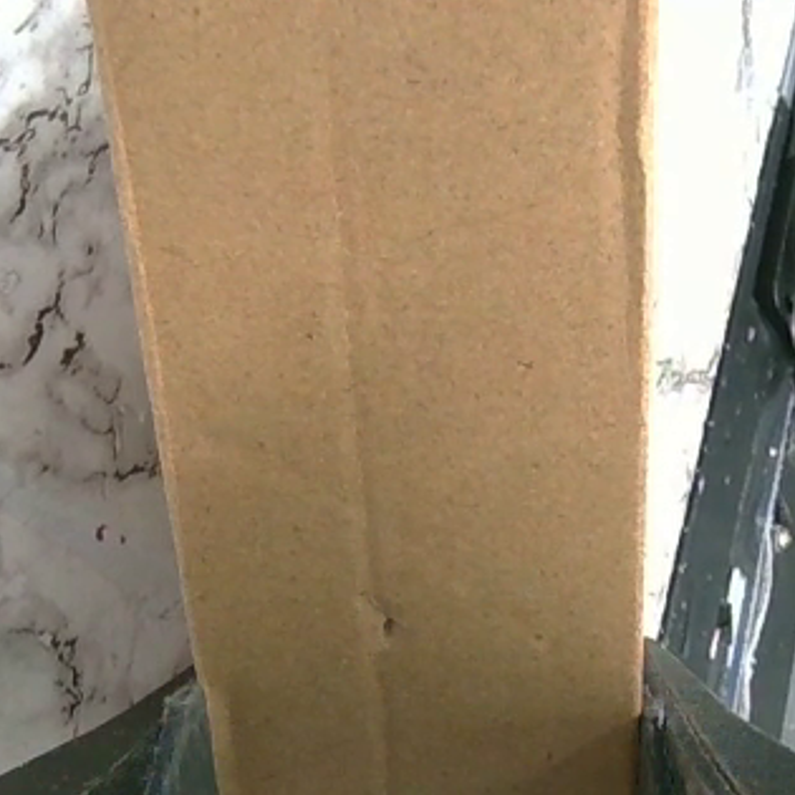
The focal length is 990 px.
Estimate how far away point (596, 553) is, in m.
0.104
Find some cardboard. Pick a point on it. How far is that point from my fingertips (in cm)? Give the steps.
Where the fingertips would meet: pixel (438, 659), depth: about 14.9 cm
Cardboard: pixel (384, 119), depth: about 8.7 cm
Ahead = object depth - fingertip depth = 8.7 - 14.9 = -6.2 cm
Right of the fingertips: about -0.2 cm
Down from the fingertips: about -5.5 cm
Distance = sqrt(ahead^2 + right^2 + down^2) = sqrt((-6.2)^2 + (-0.2)^2 + (-5.5)^2) = 8.3 cm
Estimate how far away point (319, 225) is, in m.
0.090
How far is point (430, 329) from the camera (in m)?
0.094
